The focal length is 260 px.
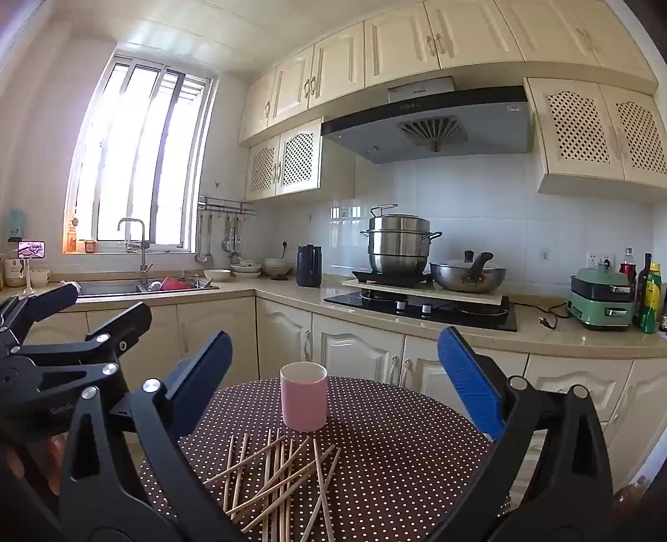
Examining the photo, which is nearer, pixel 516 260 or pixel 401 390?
pixel 401 390

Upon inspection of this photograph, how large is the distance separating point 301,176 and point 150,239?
1.079m

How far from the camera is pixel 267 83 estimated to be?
152.8 cm

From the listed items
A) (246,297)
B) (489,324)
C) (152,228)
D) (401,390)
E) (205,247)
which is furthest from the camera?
(205,247)

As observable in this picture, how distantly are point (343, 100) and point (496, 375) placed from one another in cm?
137.6

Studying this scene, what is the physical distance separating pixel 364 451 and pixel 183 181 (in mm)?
1850

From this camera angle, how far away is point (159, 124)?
129.9 centimetres

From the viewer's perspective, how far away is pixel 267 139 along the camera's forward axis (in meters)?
1.671

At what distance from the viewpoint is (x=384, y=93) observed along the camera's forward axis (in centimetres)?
104.0

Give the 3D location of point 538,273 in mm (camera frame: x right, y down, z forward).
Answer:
(967, 76, 939)

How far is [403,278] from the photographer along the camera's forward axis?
39.88 inches

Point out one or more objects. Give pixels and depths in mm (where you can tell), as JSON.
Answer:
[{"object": "chopsticks", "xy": [279, 484]}, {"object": "pink cup", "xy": [303, 395], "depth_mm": 375}]

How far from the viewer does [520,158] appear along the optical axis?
0.968m

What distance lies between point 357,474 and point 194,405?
0.349m

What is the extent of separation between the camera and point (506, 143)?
906 millimetres

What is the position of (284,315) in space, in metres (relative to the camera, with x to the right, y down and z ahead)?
(-0.232, 0.269, 1.156)

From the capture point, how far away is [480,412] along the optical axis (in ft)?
0.224

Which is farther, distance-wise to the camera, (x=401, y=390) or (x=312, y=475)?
(x=401, y=390)
